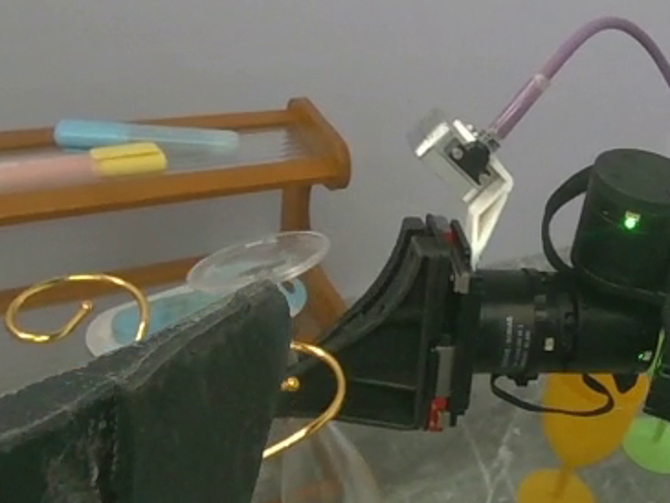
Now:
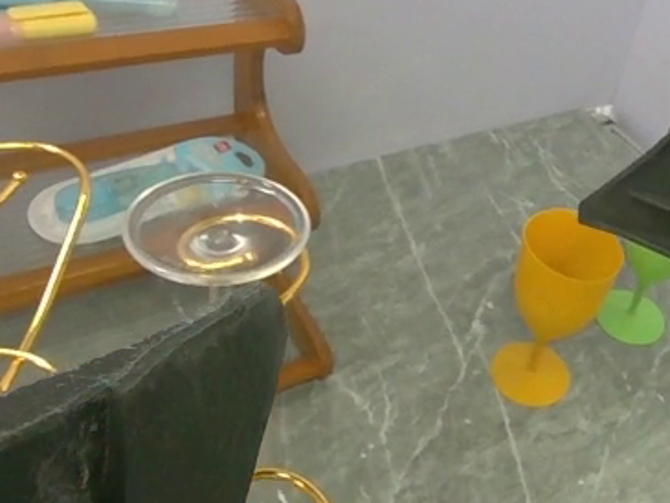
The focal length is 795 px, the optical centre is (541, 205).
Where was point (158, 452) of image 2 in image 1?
on the gripper
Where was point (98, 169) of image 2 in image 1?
[154, 294]
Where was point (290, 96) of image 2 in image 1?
[331, 225]
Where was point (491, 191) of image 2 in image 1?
hidden
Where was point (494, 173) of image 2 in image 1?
hidden
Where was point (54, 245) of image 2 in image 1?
hidden
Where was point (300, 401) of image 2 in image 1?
out of view
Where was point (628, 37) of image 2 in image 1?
hidden
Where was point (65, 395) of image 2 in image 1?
on the gripper
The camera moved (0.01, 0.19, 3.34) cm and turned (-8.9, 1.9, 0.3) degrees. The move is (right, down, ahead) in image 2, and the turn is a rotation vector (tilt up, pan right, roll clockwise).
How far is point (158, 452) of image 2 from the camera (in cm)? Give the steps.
In image 1: it moves with the camera, so can't triangulate
Depth ≈ 10.0 cm
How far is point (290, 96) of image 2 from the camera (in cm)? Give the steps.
In image 1: (331, 225)
Lens distortion: small
Without the rotation = (331, 225) rotated by (8.9, -1.9, -0.3) degrees = (300, 102)
Parallax in x = 300 - 290 = 10 px
Pixels from centre = 300 - 541 = -241 px
Depth = (focal length * move right - pixels from centre * move ahead) / parallax = (795 * 0.01 - (-241) * 3.34) / 10 = (7.95 - (-804.94)) / 10 = 812.89 / 10 = 81.3 cm
